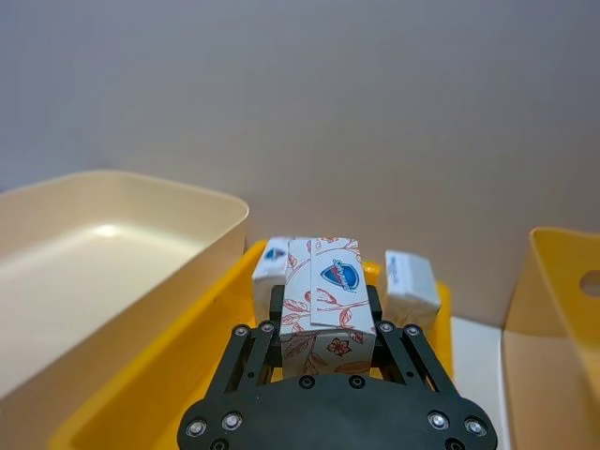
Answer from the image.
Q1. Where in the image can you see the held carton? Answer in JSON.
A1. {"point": [323, 292]}

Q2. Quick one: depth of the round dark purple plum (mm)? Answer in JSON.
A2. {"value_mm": null}

